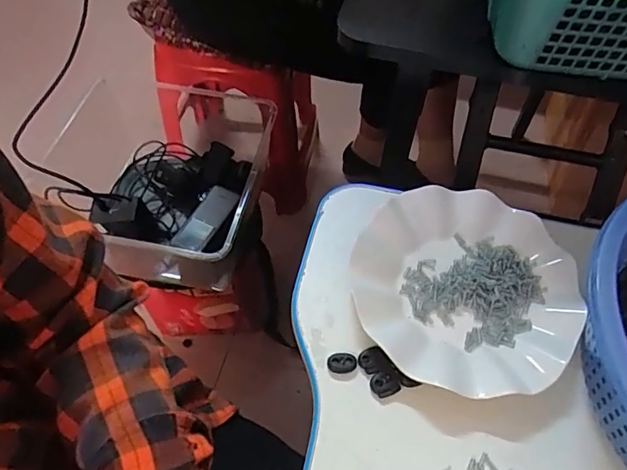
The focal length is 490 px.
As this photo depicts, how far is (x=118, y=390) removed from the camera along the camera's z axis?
0.31 meters

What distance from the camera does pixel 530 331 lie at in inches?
15.02

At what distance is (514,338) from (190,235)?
0.52 metres

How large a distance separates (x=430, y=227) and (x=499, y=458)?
0.19 metres

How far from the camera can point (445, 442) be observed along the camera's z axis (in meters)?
0.34

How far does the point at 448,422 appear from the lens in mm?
348

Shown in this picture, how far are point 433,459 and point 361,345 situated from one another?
93 millimetres

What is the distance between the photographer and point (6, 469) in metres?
0.30

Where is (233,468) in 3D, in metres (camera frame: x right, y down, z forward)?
(-0.073, 0.216, 0.462)

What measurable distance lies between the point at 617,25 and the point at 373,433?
0.36 meters

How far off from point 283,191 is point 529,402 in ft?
3.18

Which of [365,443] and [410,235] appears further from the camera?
[410,235]

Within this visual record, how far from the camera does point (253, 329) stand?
1056 mm

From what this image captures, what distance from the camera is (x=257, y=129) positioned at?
4.675 ft

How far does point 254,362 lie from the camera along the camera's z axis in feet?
3.45

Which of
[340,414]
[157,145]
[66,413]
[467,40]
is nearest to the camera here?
[66,413]

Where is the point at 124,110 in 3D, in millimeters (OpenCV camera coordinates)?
(-340, -225, 907)

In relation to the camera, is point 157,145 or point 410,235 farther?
point 157,145

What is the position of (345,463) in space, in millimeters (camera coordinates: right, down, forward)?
(23, 155, 335)

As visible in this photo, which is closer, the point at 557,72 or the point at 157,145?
the point at 557,72

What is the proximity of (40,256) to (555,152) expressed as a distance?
1.805 ft

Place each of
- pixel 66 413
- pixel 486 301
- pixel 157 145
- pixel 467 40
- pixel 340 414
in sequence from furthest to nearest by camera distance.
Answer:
pixel 157 145
pixel 467 40
pixel 486 301
pixel 340 414
pixel 66 413

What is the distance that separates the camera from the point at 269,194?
4.048ft
